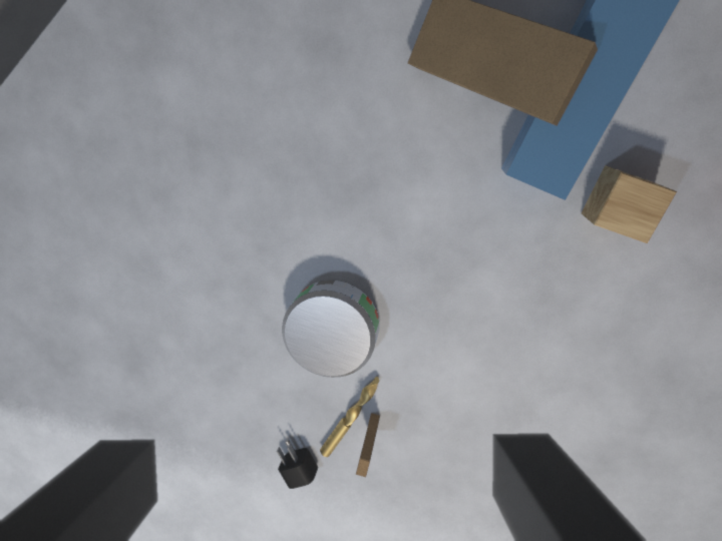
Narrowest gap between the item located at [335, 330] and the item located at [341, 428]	1.0 inches
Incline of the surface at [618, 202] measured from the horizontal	0 degrees
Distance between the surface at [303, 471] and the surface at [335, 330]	6.6 inches
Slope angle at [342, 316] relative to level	0 degrees
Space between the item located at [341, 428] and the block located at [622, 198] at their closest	9.1 inches
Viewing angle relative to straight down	21 degrees
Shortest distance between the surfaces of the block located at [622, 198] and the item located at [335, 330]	7.4 inches
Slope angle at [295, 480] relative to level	0 degrees
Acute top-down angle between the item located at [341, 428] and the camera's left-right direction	60 degrees
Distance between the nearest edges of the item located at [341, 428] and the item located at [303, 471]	0.5 inches
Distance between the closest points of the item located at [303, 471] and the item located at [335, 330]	3.9 inches
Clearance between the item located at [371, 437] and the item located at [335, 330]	2.4 inches
